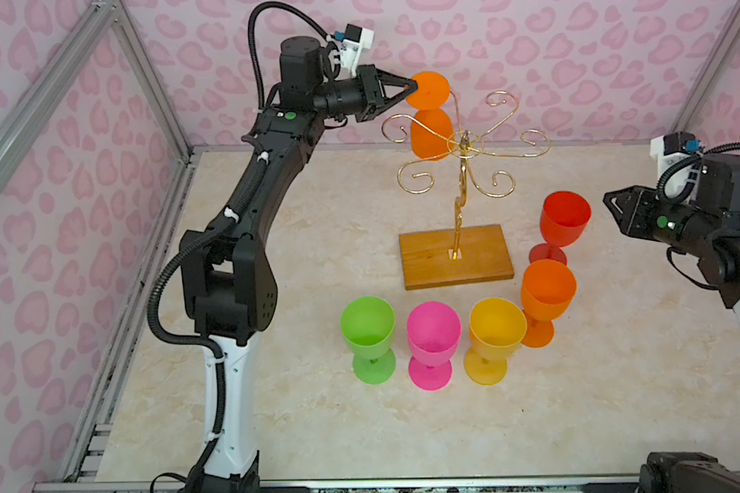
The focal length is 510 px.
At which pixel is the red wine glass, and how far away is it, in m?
(564, 217), 0.905 m
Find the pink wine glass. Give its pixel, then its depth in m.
(435, 327), 0.821 m
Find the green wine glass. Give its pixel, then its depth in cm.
(368, 324), 82.9 cm
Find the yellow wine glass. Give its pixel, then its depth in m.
(498, 326), 0.804 m
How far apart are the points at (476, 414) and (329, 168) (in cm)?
62.4
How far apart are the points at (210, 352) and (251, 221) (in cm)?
16.4
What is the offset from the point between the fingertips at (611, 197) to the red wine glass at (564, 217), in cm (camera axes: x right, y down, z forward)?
-2.7, 3.7, 13.5
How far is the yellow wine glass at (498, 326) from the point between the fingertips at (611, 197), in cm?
26.3
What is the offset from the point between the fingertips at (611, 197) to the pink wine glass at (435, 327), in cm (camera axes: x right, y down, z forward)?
-26.1, 20.9, 5.1
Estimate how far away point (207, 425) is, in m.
0.63
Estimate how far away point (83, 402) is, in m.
0.90
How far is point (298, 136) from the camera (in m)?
0.69
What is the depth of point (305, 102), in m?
0.74
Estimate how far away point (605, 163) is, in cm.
120.5
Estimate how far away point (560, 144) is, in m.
1.25
